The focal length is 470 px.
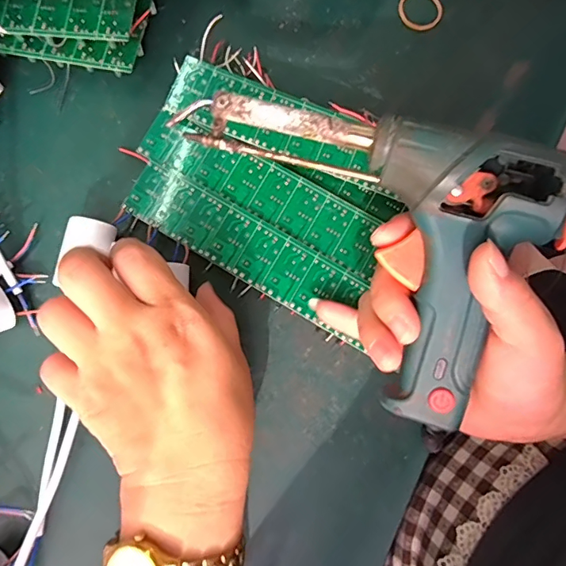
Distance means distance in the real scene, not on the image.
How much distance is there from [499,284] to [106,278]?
0.571ft

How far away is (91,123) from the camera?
1.027ft

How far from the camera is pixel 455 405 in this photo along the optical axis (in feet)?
0.77

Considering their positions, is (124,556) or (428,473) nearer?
(124,556)

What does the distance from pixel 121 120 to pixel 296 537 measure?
290 millimetres

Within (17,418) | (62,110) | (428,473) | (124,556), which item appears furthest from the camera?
(428,473)

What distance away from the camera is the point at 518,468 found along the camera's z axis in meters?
0.35

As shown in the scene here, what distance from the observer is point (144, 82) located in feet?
1.04

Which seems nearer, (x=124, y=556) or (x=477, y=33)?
(x=124, y=556)

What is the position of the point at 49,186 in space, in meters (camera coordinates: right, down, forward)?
(-0.157, -0.065, 0.304)

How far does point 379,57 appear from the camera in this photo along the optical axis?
1.089 ft

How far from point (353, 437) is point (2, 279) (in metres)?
0.24

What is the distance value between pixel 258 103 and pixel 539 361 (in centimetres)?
18.1

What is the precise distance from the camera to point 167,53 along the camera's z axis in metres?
0.32

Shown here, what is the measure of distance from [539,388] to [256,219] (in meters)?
0.18

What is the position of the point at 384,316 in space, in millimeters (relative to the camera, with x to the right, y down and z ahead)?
(51, 17, 237)

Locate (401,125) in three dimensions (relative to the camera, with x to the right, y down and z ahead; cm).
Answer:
(5.5, -7.4, 21.8)

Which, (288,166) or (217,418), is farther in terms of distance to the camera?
(288,166)

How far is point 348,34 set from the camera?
1.094ft

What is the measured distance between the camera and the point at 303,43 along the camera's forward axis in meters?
0.33

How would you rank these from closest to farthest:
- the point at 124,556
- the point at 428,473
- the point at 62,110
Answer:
the point at 124,556
the point at 62,110
the point at 428,473

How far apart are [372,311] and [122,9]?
24.6cm

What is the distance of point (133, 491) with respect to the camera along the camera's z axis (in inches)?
8.12
